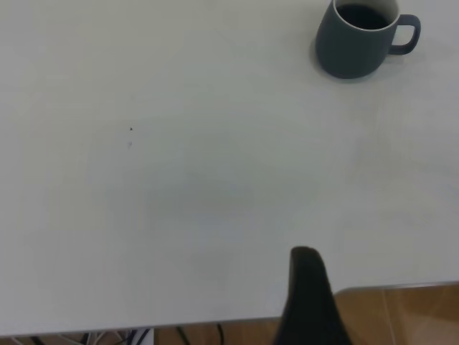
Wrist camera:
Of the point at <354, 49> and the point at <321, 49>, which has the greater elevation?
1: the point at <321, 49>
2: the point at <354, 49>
2

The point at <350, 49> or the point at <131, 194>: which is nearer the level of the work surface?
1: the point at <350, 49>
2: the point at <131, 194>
2

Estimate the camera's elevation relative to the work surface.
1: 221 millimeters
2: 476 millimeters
2

